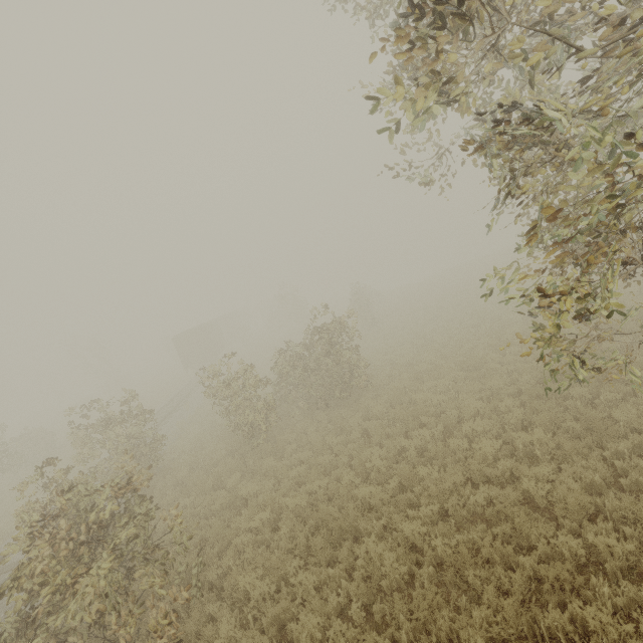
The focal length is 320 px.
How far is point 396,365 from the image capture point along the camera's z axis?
1759 centimetres

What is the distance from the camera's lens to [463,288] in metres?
31.1

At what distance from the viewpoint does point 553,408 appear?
9203 millimetres

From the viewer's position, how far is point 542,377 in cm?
1105

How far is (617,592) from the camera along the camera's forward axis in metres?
4.83

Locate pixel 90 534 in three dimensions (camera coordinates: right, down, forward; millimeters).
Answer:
(-4566, 4228, 6367)

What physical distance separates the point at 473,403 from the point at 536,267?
927 inches

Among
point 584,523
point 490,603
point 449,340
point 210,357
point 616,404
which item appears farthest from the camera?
point 210,357

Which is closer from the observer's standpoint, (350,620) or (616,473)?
(350,620)

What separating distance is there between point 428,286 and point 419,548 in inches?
1348

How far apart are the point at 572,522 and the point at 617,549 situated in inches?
42.3

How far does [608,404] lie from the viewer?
29.4 ft

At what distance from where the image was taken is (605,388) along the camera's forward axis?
9.14 metres

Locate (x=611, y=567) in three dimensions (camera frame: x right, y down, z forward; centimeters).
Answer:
(465, 394, 516)

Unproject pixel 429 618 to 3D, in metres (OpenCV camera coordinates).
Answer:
(1.76, 4.83, 5.23)

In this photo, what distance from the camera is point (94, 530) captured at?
23.7 ft

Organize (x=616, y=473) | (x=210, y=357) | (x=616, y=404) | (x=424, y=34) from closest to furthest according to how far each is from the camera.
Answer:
(x=424, y=34) → (x=616, y=473) → (x=616, y=404) → (x=210, y=357)

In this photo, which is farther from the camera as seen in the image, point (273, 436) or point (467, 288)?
point (467, 288)

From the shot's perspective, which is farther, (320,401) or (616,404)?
(320,401)

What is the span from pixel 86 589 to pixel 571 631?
297 inches
